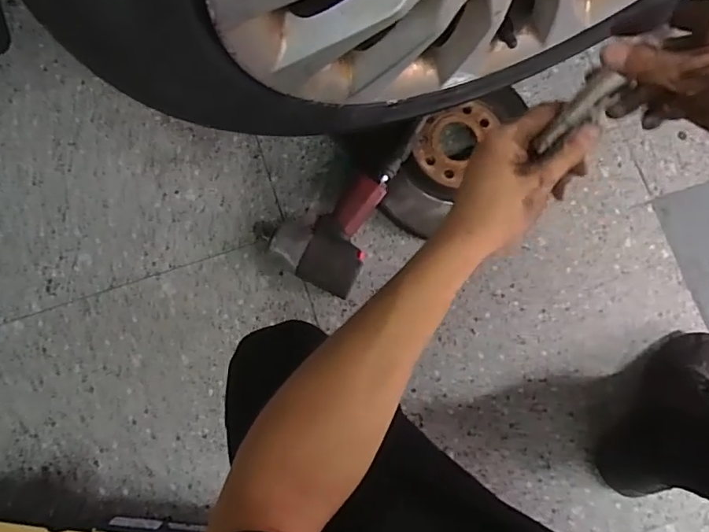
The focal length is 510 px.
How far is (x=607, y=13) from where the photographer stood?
1.532 ft

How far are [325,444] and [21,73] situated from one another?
0.811 metres

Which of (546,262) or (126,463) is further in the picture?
(546,262)

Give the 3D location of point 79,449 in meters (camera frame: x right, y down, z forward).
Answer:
(-0.402, 0.268, 0.741)

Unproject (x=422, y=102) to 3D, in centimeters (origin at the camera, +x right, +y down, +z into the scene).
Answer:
(7.2, -17.3, 53.1)

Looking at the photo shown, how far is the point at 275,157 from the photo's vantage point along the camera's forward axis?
827mm

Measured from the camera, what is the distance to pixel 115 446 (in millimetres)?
744

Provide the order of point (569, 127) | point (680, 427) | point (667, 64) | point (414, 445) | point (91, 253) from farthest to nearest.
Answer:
point (91, 253) > point (680, 427) > point (414, 445) > point (569, 127) > point (667, 64)

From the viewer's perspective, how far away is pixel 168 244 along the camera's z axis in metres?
0.804

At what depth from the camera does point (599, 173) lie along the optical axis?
85.6 cm

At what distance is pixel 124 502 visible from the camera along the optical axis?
2.455ft

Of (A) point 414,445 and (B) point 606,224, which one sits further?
(B) point 606,224

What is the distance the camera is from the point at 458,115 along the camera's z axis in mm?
789

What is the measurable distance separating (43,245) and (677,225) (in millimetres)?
1035

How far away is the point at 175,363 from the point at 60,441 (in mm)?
195

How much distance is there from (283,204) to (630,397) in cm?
59.6

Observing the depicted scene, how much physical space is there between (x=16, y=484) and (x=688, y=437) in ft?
3.022

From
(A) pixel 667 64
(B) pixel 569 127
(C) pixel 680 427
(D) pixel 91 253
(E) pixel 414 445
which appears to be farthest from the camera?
(D) pixel 91 253

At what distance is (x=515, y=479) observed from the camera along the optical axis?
2.550 feet

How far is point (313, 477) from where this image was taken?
0.352 m

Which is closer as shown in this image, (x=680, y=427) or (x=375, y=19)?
(x=375, y=19)

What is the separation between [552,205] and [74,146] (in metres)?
0.792

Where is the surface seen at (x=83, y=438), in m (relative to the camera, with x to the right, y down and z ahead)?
(-0.400, 0.254, 0.746)
